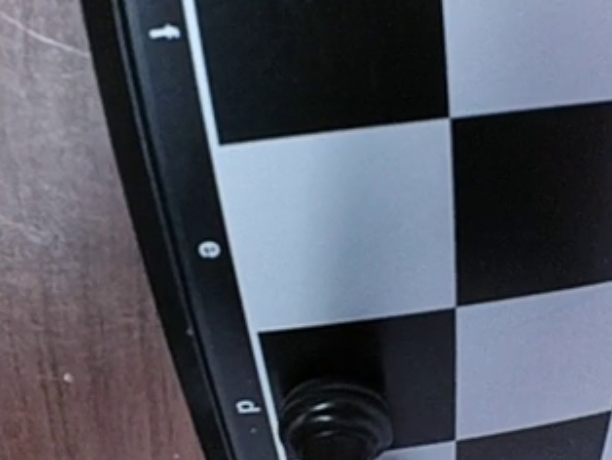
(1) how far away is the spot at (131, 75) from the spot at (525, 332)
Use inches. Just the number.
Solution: 2.9
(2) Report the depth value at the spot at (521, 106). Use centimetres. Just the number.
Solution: 8.6
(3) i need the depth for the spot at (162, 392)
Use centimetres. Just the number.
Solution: 13.2
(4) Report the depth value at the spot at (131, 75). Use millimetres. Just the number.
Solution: 83
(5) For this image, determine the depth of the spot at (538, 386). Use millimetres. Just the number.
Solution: 112
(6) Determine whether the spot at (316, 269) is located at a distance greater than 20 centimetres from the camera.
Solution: no
